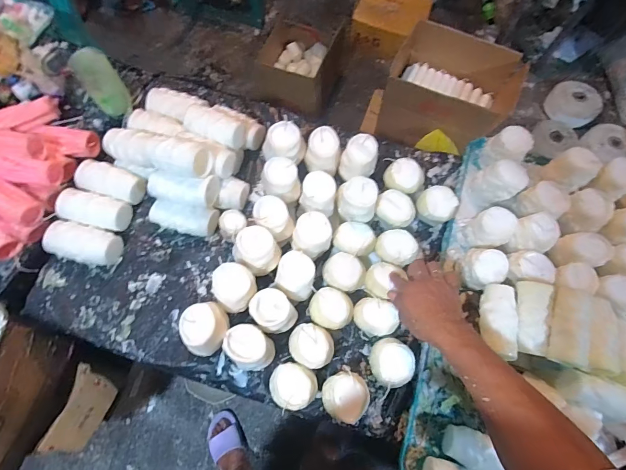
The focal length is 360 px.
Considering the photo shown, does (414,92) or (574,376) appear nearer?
(574,376)

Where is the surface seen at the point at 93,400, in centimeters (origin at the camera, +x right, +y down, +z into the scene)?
(-51.3, 38.6, 84.0)

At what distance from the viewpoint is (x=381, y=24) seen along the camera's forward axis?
165.2cm

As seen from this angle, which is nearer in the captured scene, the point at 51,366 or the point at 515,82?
the point at 51,366

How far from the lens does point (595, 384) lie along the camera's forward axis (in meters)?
0.53

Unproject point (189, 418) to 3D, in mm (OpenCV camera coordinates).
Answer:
(-414, 613, 1206)

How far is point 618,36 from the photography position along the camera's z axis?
1506 mm

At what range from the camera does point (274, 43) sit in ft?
5.00

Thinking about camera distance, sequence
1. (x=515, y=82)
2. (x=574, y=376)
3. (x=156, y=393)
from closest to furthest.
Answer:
1. (x=574, y=376)
2. (x=515, y=82)
3. (x=156, y=393)

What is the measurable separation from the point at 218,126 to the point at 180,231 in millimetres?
220

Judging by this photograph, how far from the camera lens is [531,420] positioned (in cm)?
39.4

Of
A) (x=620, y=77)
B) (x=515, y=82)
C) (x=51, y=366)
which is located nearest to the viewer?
(x=51, y=366)

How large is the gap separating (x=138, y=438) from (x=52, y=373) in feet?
1.80

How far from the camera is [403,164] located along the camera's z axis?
2.278ft

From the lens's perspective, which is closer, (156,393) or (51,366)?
(51,366)

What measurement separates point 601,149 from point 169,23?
207.6cm

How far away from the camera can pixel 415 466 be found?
0.59 metres

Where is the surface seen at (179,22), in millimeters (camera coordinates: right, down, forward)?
(-687, -1092, 1851)

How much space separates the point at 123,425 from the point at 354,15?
1.88 m

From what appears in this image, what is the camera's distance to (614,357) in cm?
54.2

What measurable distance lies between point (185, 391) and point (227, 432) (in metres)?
0.20

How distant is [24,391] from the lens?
70.2cm

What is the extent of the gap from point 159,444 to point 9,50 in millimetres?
1168
